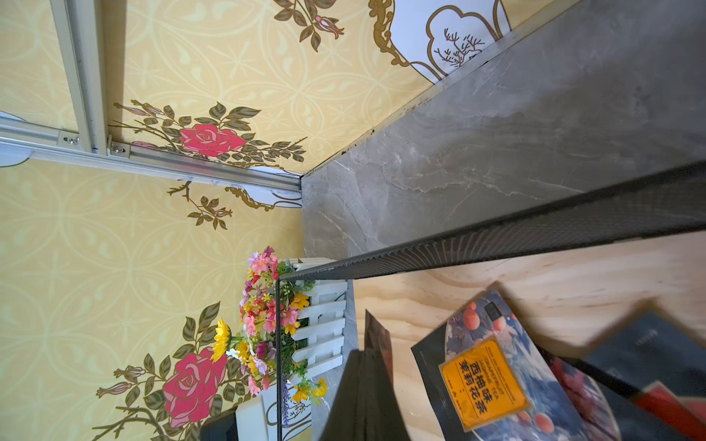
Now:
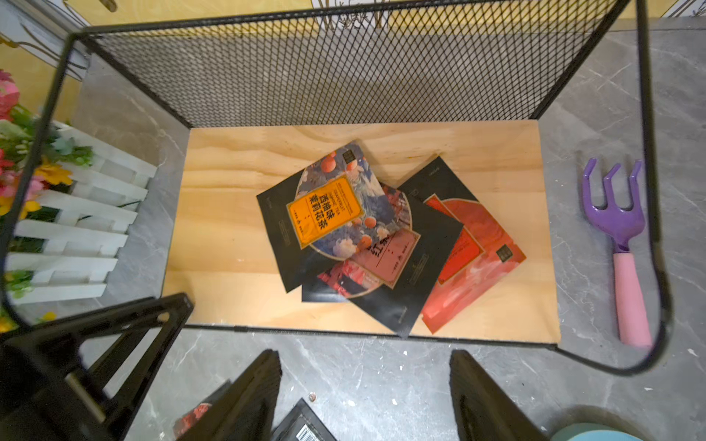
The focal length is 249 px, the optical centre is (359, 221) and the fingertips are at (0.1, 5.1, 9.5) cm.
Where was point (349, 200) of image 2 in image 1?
[507, 380]
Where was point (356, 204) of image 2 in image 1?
[517, 388]
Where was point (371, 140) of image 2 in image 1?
[519, 282]
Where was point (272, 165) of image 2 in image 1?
[417, 315]
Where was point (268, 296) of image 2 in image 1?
out of view
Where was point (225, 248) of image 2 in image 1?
[398, 397]
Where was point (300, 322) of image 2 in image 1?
out of view
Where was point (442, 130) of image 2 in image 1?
[646, 255]
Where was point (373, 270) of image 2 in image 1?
out of view
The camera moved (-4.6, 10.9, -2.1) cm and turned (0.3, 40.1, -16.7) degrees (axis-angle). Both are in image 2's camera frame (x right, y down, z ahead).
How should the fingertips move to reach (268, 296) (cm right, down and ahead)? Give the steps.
Match in image 1: out of view, so can't triangulate
Estimated depth ≈ 18.5 cm
Right of the camera ≈ -6.8 cm
Down from the camera ≈ 5.2 cm
Offset = (right, down, depth) - fingertips = (-6.8, 5.2, 18.5) - (0.1, 5.1, 9.5) = (-6.9, 0.1, 9.0) cm
Between the fingers? no
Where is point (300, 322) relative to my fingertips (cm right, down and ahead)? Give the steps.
Match in image 1: out of view, so can't triangulate
Estimated depth ≈ 17.9 cm
Right of the camera ≈ -4.3 cm
Down from the camera ≈ 6.8 cm
Offset = (right, down, depth) - fingertips = (-4.3, 6.8, 17.9) - (0.1, 5.1, 9.5) = (-4.4, 1.7, 8.4) cm
Between the fingers? no
